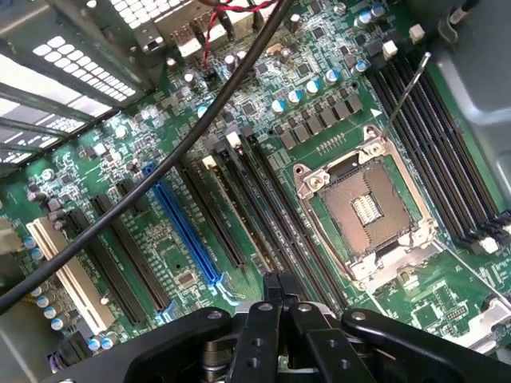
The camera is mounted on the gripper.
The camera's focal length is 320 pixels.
[request] Distance of point column 447, row 289 from camera < 34 cm? Write 1 for yes and 0 for no.
[reply] 1
[request] For the log: distance between point column 460, row 228 and the empty processor socket at column 363, row 204?
[reply] Roughly 7.3 cm in a straight line.
[request] Measure how far point column 344, row 157 and point column 461, row 360 are from each other.
[reply] My estimate is 15.3 cm.
[request] What's the range from the camera to the empty processor socket at column 363, row 204?
[reply] Estimated at 22.0 cm.
[request] Which one is less deep in the scene, point column 461, row 360 or point column 344, row 157?
[reply] Point column 461, row 360, by the look of it.
[request] Camera distance of point column 460, row 228?
[reply] 22.2 cm or so.
[request] What's the distance to point column 305, row 187 from the camera position?
[reply] Maybe 21.7 cm.
[request] How far off is point column 376, row 288 from whoever took this picture?
[reply] Estimated at 20.7 cm.
